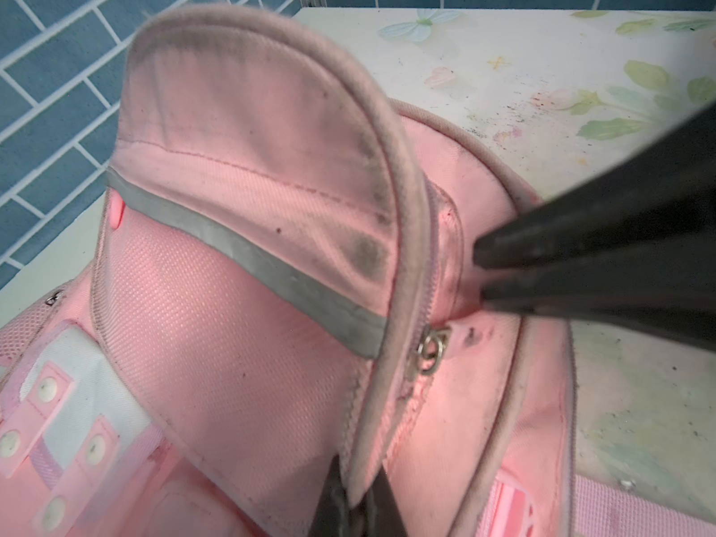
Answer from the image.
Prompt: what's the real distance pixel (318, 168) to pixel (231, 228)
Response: 0.037m.

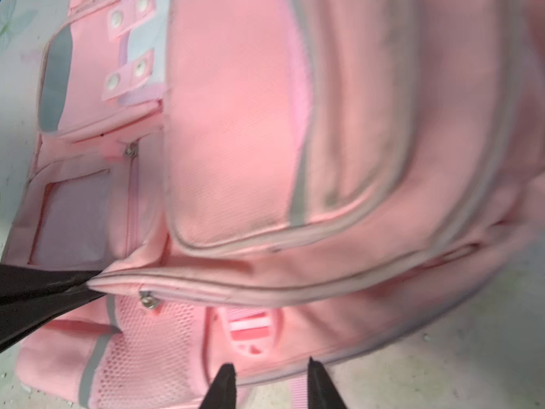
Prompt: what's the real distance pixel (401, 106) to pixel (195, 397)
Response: 0.158m.

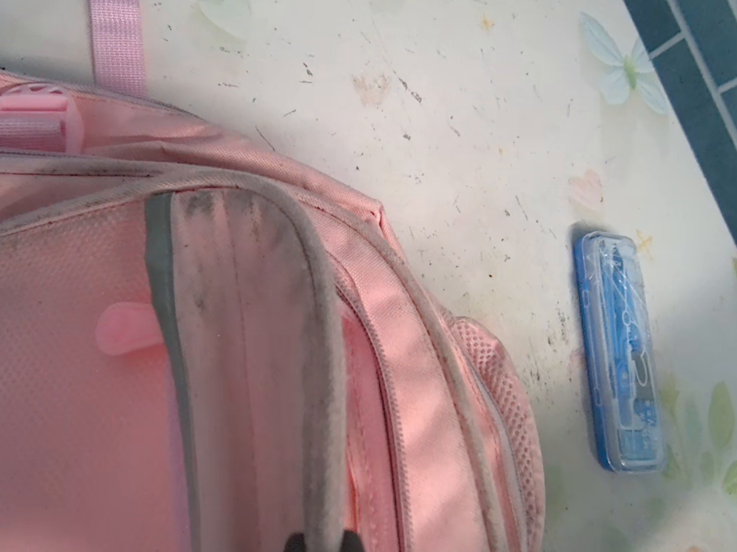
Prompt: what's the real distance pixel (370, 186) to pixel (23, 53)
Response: 0.203m.

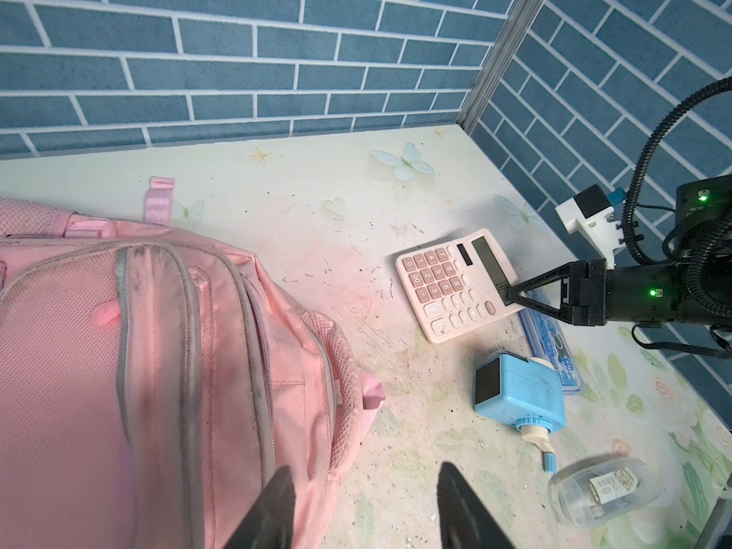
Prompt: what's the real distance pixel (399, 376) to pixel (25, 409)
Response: 0.305m.

